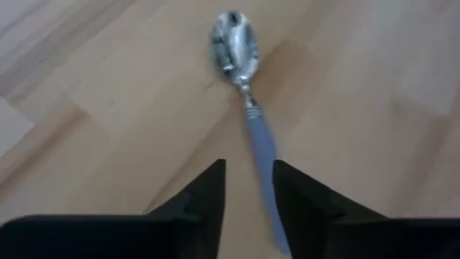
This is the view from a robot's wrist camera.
what in-plane offset gets the end effector aligned with the silver spoon in the wrist cam view
(Unit: cm) No need to be exact. left by 1; up by 6
How far forward until the jaws are level with the silver spoon? (Unit: cm) No need to be exact. Leave out the unit. 8
Before grasping the lavender-blue handle, does the gripper need to go left? Write 1 for yes and 0 for no. 0
Measured only along the gripper's pointing direction, how far away from the fingertips is the lavender-blue handle? (Unit: cm) No need to be exact. Leave out the unit. 6
